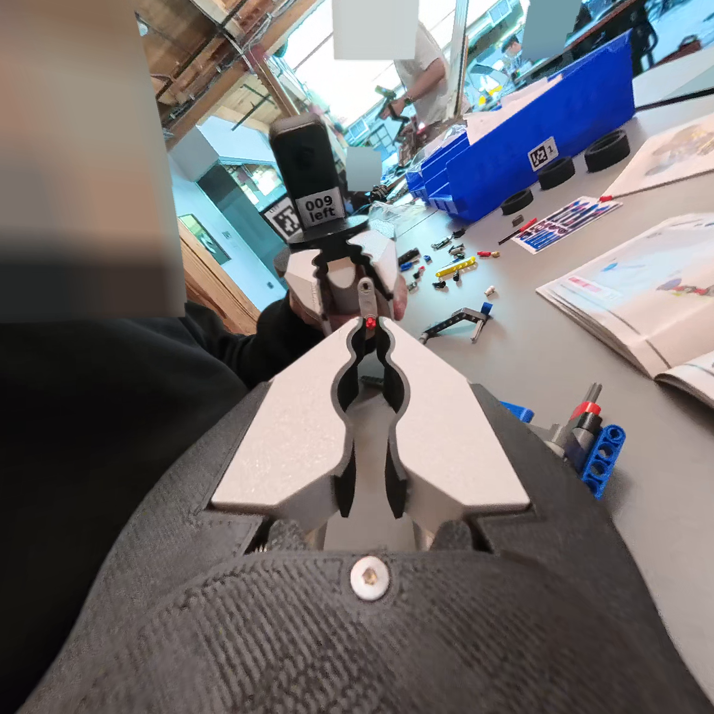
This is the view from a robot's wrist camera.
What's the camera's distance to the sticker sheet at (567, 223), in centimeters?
About 32.9 cm
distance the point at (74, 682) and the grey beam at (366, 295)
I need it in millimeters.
About 128 mm
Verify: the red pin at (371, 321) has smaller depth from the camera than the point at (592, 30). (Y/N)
Y
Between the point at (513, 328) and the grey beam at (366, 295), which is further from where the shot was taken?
The point at (513, 328)
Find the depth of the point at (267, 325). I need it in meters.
About 0.352 m
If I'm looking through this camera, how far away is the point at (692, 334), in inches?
About 5.8 in
